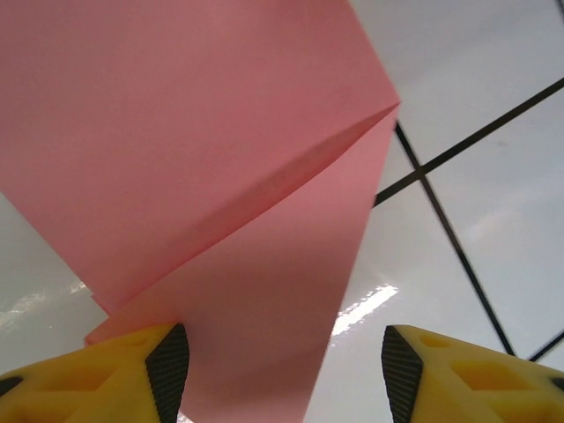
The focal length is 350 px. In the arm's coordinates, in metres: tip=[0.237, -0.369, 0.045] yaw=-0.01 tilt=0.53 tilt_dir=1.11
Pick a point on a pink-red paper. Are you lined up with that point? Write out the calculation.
Pink-red paper: at (195, 144)
Going straight down, the gripper lands at: (262, 309)
Offset right in the picture: about -0.024 m
Offset up in the picture: about 0.059 m
Picture right, in the arm's axes = (cos(yaw), sin(yaw)) = (cos(-0.01), sin(-0.01)) = (1.000, -0.010)
Picture up, in the arm's axes = (-sin(yaw), cos(yaw)) = (0.010, 1.000)
Move = offset right * picture right + offset up * picture up = -0.024 * (1.000, -0.010) + 0.059 * (0.010, 1.000) = (-0.023, 0.059) m
Target = tip + move = (0.237, -0.369) + (-0.023, 0.059) = (0.214, -0.310) m
Length of the move = sqrt((-0.023)^2 + 0.059^2) = 0.063 m
Lined up (within 0.02 m)? 0.063 >= 0.02, so no
